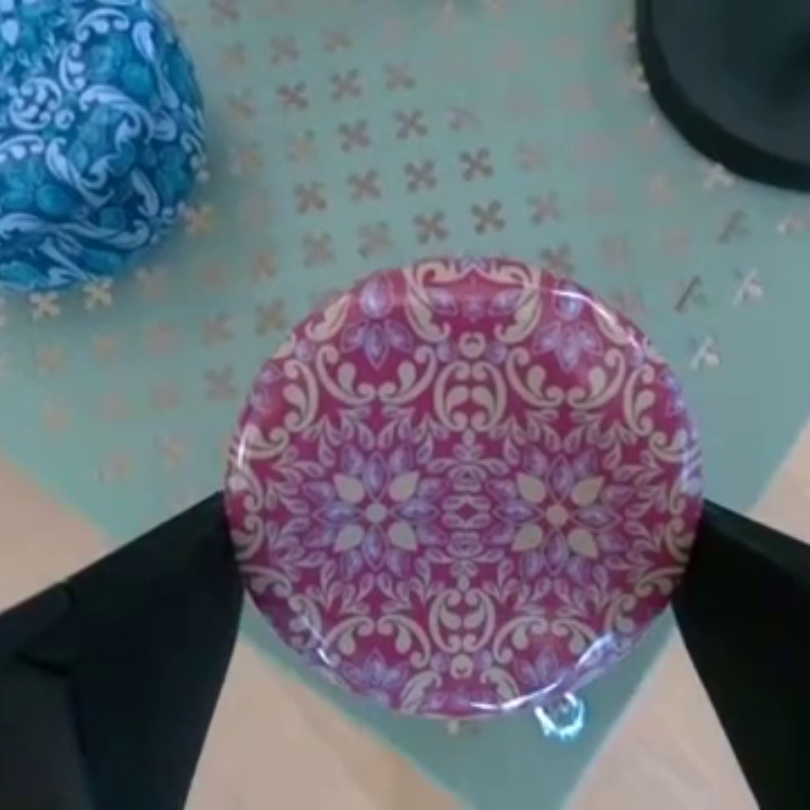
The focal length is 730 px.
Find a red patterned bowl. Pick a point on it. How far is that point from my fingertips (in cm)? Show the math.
Where the fingertips would meet: pixel (466, 526), depth: about 10.9 cm
Red patterned bowl: pixel (464, 489), depth: about 9.1 cm
Forward = object depth - fingertip depth = 9.1 - 10.9 = -1.8 cm
Right of the fingertips: about -0.2 cm
Down from the fingertips: about -0.8 cm
Total distance = sqrt(forward^2 + right^2 + down^2) = sqrt((-1.8)^2 + (-0.2)^2 + (-0.8)^2) = 2.0 cm
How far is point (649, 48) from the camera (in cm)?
13.7
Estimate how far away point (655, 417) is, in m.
0.088
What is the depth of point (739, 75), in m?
0.131
